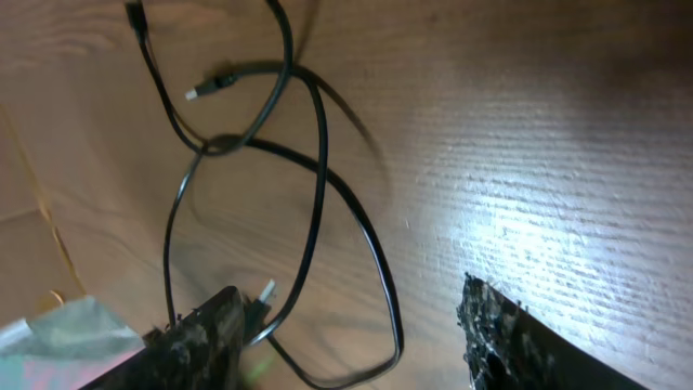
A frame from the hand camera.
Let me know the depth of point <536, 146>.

Point <536, 146> lies at roughly 0.133 meters from the camera.

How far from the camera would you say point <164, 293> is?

The scene depth at point <164, 293> is 0.450 meters.

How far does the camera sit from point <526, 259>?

Point <526, 259> sits 0.151 meters from the camera.

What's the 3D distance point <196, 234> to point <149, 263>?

Taking depth into account, point <196, 234> and point <149, 263> are 0.161 meters apart.

